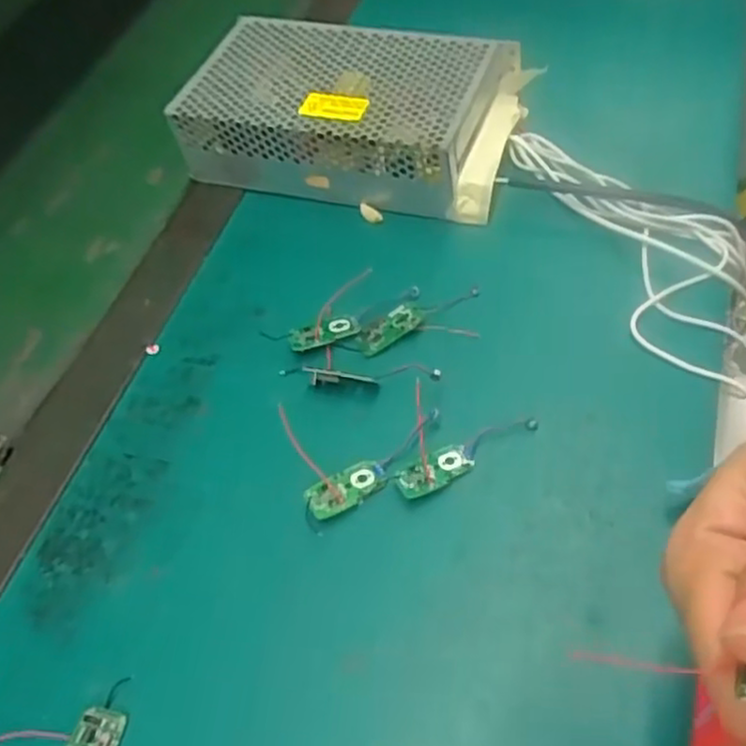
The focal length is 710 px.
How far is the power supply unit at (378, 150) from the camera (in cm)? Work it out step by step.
Opposite edges: (180, 90), (509, 139)
Physical size ≈ 21.2 cm
Size in pixels = √((509 − 180)² + (139 − 90)²) = 333 px
Depth = focal length × physical size / size in pixels = 710 × 21.2 / 333 = 45.2 cm
